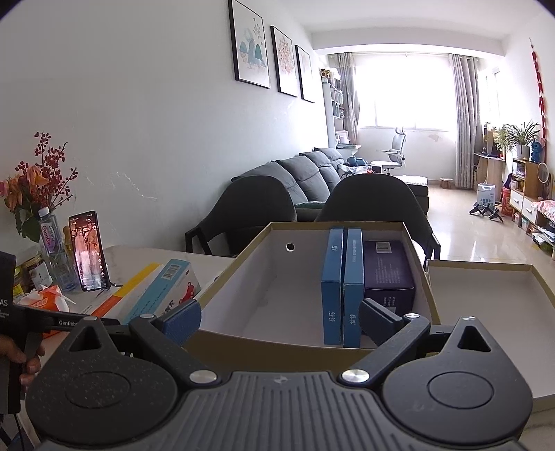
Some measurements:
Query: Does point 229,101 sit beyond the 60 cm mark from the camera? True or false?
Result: True.
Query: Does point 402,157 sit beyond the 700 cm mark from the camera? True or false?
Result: False.
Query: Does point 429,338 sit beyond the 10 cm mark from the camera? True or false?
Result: False.
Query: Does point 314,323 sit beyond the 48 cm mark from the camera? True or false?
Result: False.
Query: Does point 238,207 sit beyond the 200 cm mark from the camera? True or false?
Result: False.
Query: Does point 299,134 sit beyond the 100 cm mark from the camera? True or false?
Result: True.
